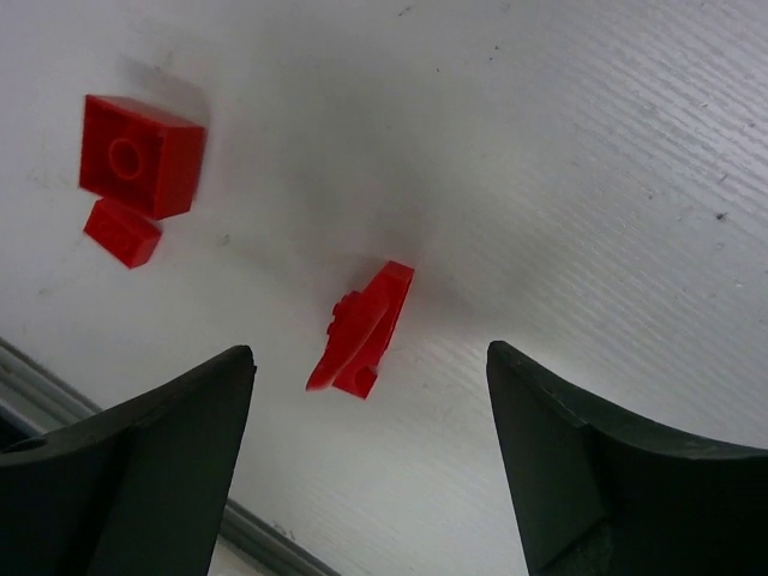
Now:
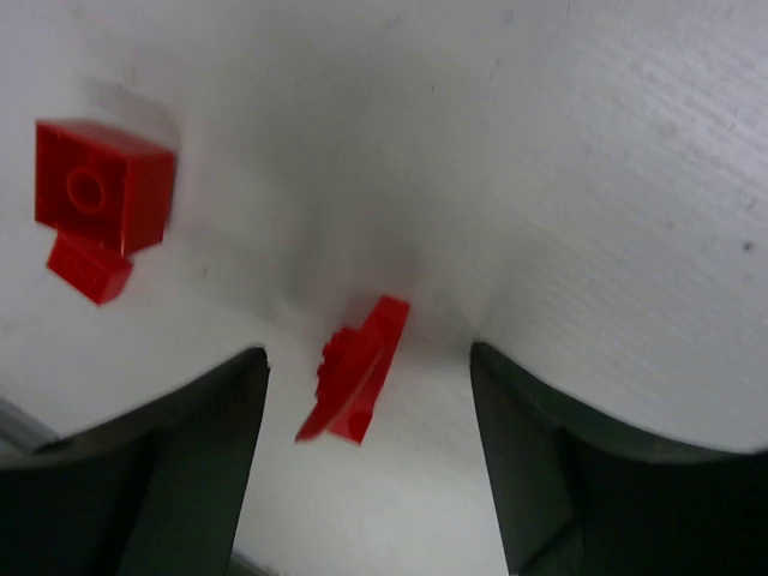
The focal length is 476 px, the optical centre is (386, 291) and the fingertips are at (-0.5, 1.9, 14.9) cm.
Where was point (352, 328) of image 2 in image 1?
[359, 291]
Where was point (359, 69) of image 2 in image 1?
[371, 56]
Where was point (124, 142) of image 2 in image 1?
[161, 116]
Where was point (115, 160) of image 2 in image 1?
[153, 131]
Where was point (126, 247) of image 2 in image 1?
[158, 212]
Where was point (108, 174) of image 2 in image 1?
[146, 145]
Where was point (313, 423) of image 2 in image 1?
[321, 376]
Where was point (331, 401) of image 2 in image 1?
[338, 358]
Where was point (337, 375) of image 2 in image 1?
[343, 333]
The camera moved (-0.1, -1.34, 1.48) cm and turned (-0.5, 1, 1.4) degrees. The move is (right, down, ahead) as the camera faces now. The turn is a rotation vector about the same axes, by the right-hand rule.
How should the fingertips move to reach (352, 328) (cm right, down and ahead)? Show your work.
Same point in image 1: (359, 291)
Lens distortion: small
With the camera's turn undone = (359, 291) rotated by (0.5, -1, -1.4) degrees = (351, 288)
Disparity in y = 288 - 328 = -40 px
Pixels from centre = 288 - 291 = -3 px
Depth = (focal length × move down - pixels from centre × move ahead) / disparity = (476 × (-1.34) - (-3) × 1.48) / (-40) = (-637.84 - (-4.44)) / (-40) = -633.4 / (-40) = 15.8 cm
Right of the camera = (x - centre x) × depth / focal length = (352 - 386) × 15.8 / 476 = -1.1 cm
Down from the camera = (y - centre y) × depth / focal length = (328 - 291) × 15.8 / 476 = 1.2 cm
Offset = (right, down, depth) - fingertips = (-1.1, 1.2, 15.8) - (-0.5, 1.9, 14.9) = (-0.6, -0.7, 0.9) cm
Between the fingers? maybe
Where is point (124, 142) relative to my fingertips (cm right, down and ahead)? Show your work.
Same point in image 1: (161, 116)
Lens distortion: small
With the camera's turn undone = (161, 116) rotated by (0.5, -1, -1.4) degrees = (146, 115)
Disparity in y = 115 - 142 = -27 px
Pixels from centre = 115 - 291 = -176 px
Depth = (focal length × move down - pixels from centre × move ahead) / disparity = (476 × (-1.34) - (-176) × 1.48) / (-27) = (-637.84 - (-260.48)) / (-27) = -377.36 / (-27) = 14.0 cm
Right of the camera ≈ -7.8 cm
Down from the camera ≈ -4.5 cm
Offset = (right, down, depth) - fingertips = (-7.8, -4.5, 14.0) - (-0.5, 1.9, 14.9) = (-7.3, -6.4, -0.9) cm
Between the fingers? no
